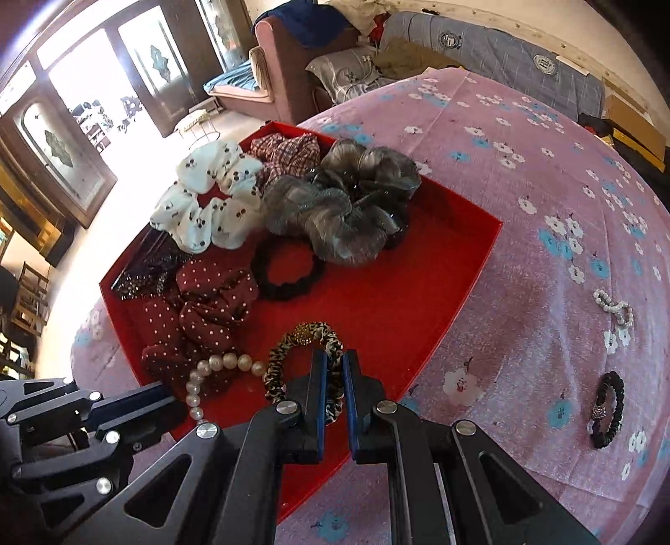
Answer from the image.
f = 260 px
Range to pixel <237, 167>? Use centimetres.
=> Roughly 16 centimetres
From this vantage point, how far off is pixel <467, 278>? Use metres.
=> Roughly 0.16 metres
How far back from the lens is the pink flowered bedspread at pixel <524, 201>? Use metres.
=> Roughly 0.19 metres
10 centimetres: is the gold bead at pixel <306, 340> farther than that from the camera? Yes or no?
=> Yes
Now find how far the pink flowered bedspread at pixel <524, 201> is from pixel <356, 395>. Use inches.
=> Roughly 9 inches
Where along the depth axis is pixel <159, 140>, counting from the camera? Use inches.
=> Roughly 89 inches
